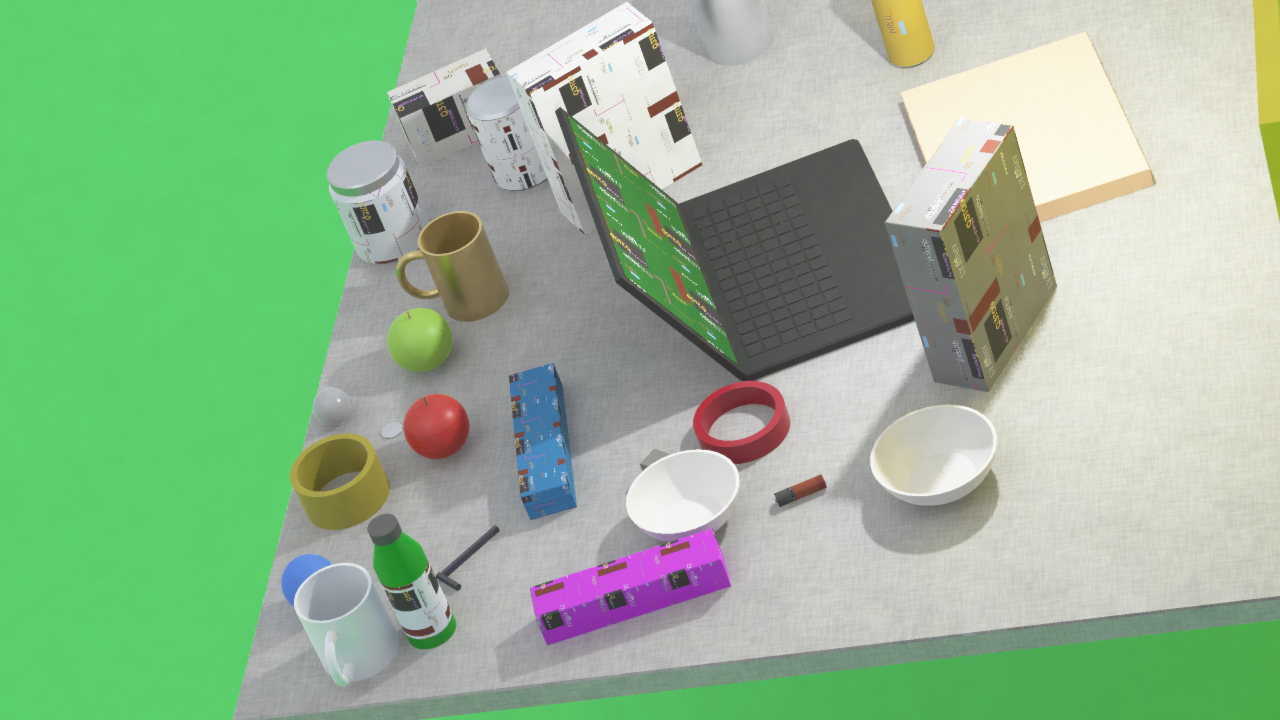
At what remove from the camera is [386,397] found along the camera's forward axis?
3528 millimetres

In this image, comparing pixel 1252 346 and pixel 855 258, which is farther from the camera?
pixel 855 258

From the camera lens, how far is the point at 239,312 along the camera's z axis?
4.97 m

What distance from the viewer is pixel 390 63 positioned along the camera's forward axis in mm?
5343

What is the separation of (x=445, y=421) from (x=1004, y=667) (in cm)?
93.4

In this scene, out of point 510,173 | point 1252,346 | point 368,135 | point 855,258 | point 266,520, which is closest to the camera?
point 1252,346

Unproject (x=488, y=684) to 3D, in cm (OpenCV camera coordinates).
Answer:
(-14.3, 30.7, 316.6)

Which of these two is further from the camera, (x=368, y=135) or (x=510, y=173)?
(x=368, y=135)

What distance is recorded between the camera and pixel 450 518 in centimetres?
335.7

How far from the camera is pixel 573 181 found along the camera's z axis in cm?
359.3

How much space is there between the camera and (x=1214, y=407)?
3.16 metres

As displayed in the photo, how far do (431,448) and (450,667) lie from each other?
0.936 ft

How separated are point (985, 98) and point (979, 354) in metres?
0.44

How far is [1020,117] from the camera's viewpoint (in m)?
3.53

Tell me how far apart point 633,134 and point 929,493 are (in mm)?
662

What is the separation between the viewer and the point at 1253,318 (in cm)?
323.8

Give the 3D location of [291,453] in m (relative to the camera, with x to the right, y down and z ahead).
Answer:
(-0.488, 0.131, 4.688)
